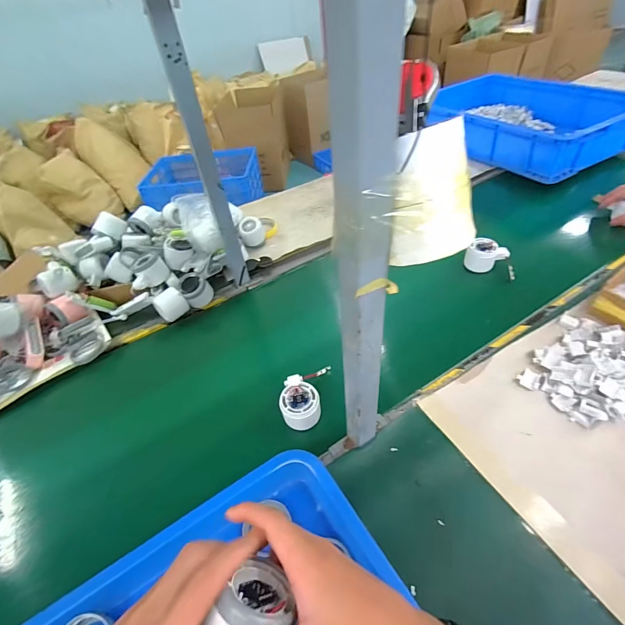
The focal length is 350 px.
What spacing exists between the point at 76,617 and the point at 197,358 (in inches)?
18.50

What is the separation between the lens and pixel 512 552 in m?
0.393

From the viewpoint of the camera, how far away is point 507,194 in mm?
1015

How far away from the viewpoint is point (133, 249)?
737 mm

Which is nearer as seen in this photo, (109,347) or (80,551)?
(109,347)

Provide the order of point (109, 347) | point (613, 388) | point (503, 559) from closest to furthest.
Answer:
point (503, 559)
point (613, 388)
point (109, 347)

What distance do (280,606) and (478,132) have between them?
1185 mm

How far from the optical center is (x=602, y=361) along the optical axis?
1.722ft

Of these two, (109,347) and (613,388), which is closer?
(613,388)

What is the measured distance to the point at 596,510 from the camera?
41.9 centimetres

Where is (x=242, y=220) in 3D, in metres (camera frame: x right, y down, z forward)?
(-0.168, -0.220, 0.830)

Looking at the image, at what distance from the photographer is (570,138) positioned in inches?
34.27

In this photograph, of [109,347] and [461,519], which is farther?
[109,347]

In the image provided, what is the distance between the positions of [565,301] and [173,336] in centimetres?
77.4

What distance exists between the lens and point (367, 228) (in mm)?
236

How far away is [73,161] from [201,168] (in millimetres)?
2370

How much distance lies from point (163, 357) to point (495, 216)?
3.059 ft

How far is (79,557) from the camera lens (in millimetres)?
743

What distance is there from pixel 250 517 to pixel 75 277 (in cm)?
70.0

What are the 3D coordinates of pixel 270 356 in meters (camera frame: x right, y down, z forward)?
(-0.104, 0.109, 0.859)

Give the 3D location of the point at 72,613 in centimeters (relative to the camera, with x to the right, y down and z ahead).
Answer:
(-25.2, 31.5, 36.4)

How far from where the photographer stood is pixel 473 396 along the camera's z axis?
1.734 feet

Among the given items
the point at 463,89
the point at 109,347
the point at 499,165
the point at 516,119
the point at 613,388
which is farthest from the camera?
the point at 463,89
